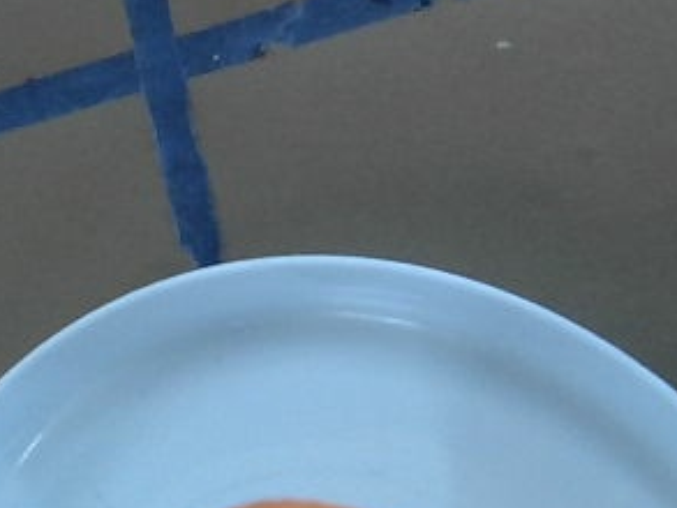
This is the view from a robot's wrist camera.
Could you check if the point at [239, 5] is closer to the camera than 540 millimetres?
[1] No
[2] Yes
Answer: [2]
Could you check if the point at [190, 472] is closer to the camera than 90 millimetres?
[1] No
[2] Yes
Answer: [1]
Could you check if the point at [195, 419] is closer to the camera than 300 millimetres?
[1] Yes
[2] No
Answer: [1]
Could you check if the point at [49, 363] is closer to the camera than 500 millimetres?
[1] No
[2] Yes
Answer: [2]
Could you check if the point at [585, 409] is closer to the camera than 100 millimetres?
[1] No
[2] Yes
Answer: [1]
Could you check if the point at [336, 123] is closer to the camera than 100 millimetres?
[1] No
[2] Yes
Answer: [1]
